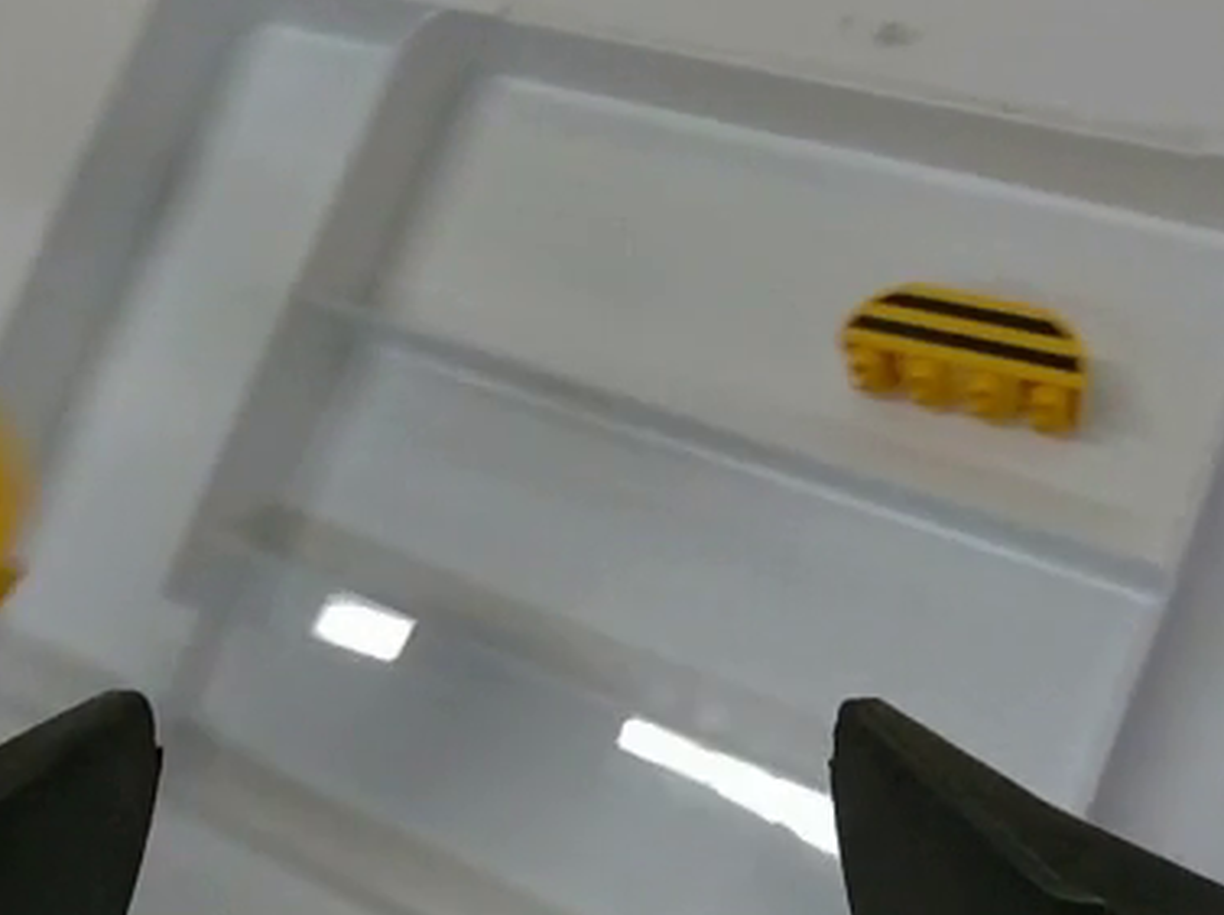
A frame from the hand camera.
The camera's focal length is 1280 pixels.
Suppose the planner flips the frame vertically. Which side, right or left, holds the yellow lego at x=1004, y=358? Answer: Right.
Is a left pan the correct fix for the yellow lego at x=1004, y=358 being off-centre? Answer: No.
